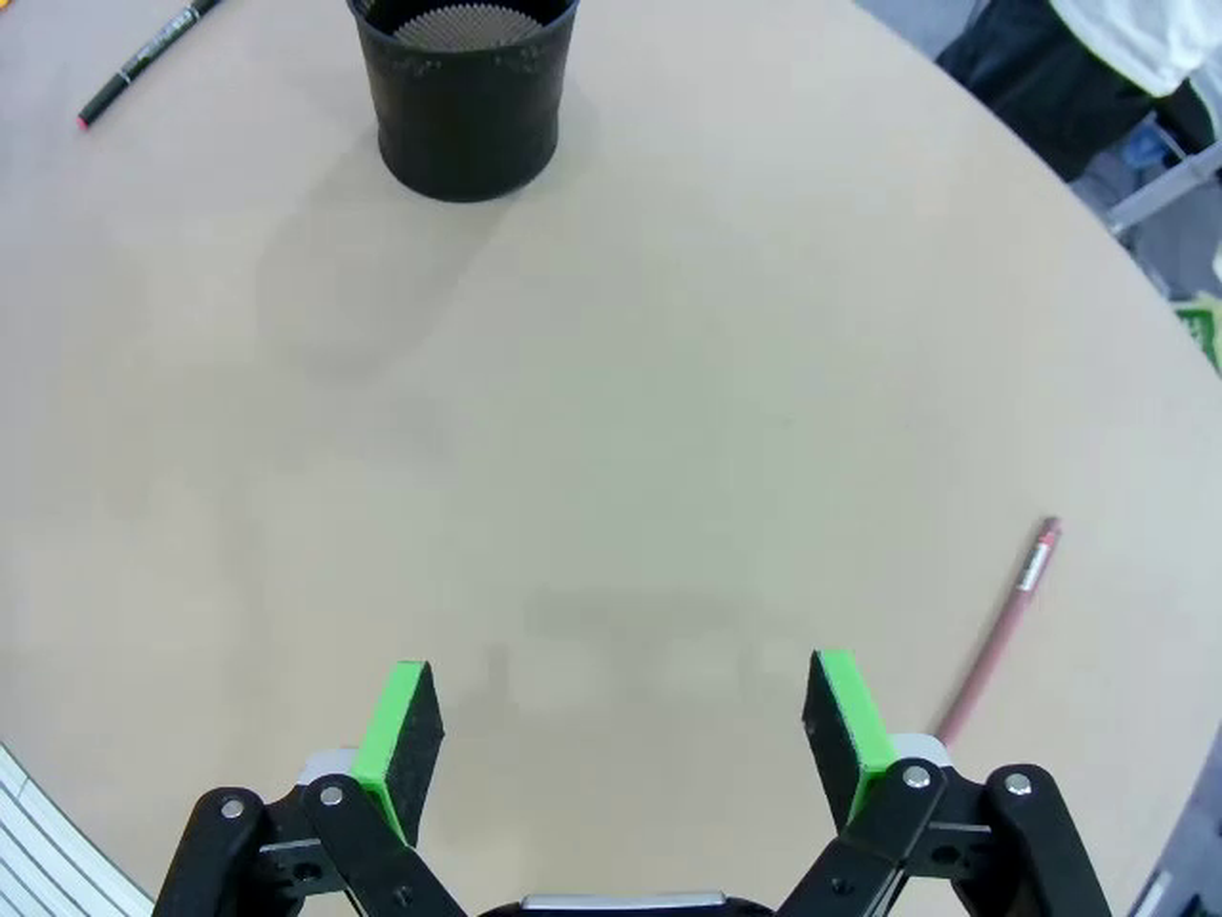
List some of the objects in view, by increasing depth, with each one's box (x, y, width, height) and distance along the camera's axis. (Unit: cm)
1. black pen holder: [349, 0, 230, 203], 21.5 cm
2. black marker pen: [76, 0, 144, 130], 26.2 cm
3. pink pencil: [936, 518, 126, 229], 28.6 cm

